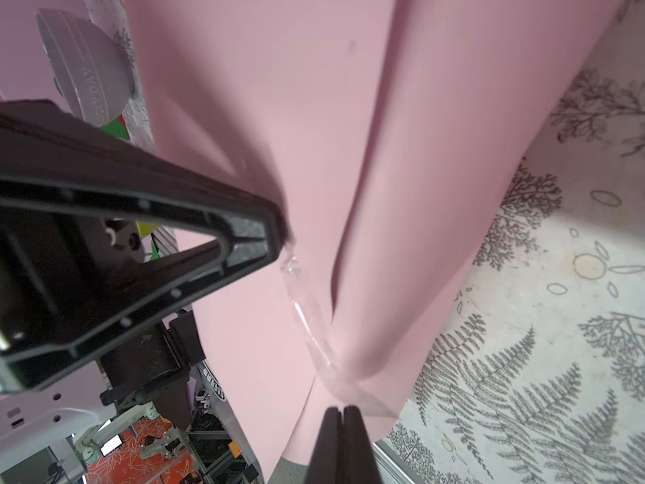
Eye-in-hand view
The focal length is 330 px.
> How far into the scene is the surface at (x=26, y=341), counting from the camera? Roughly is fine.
Close to 0.09 m.
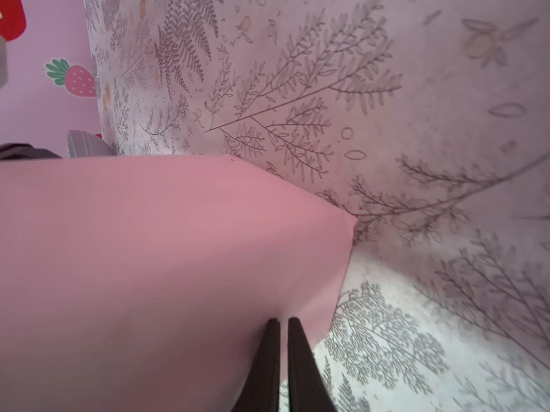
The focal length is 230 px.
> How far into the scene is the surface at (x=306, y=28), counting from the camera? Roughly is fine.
Close to 0.12 m.
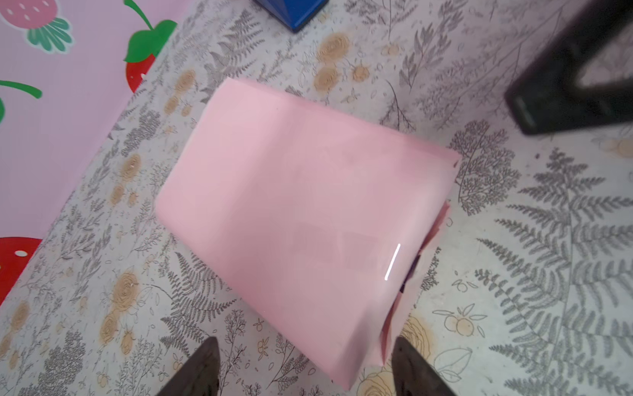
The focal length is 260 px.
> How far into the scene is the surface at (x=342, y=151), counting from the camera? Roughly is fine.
Close to 0.16 m.
